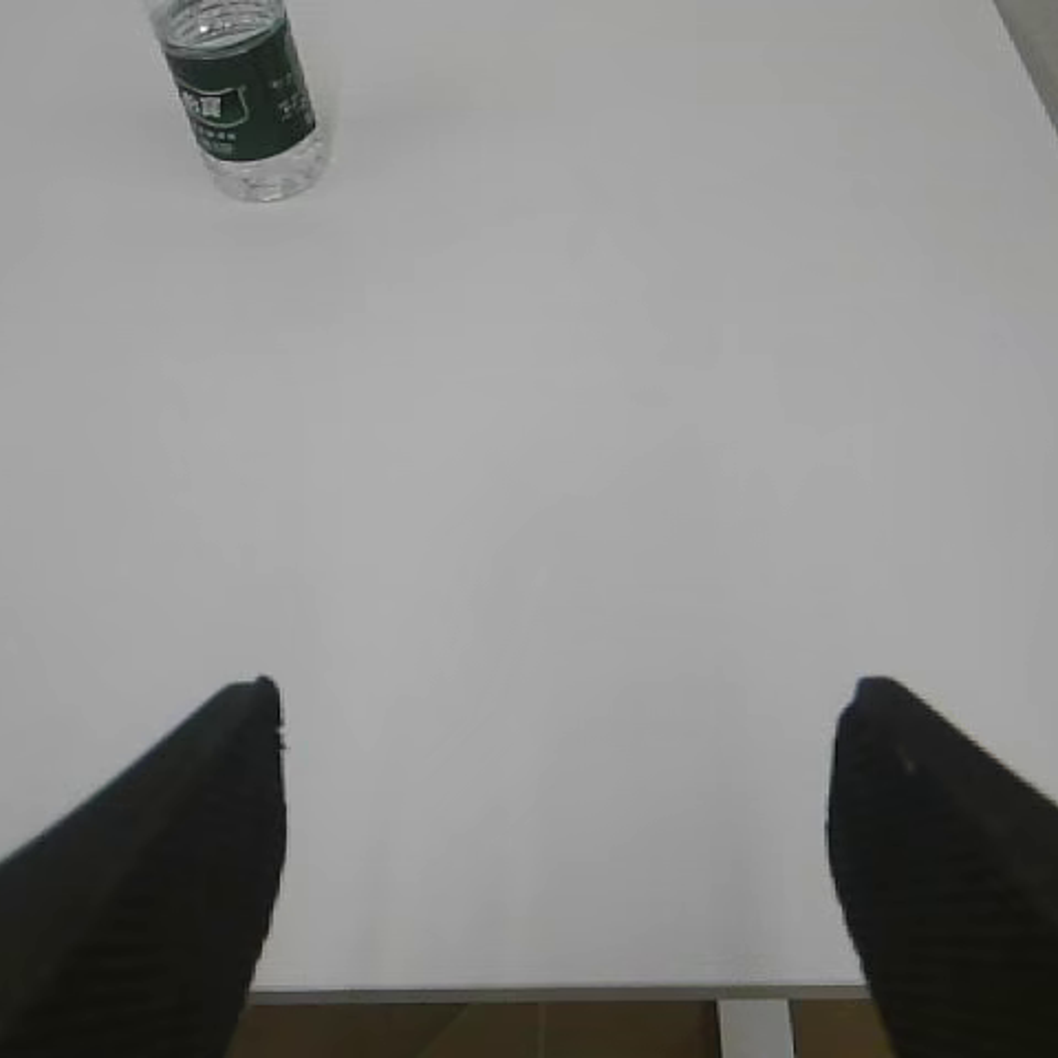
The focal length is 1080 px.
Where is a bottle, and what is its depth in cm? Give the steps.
Pixel: (245, 100)
Edge pixels: (183, 110), (303, 72)
Span in pixels = √((303 − 183)² + (110 − 72)²) = 126 px
Physical span ≈ 5.8 cm
Depth = focal length × physical span ÷ span in pixels = 1080 × 5.8 ÷ 126 = 49.7 cm
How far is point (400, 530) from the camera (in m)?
0.411
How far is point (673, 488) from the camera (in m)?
0.421
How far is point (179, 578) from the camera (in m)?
0.401
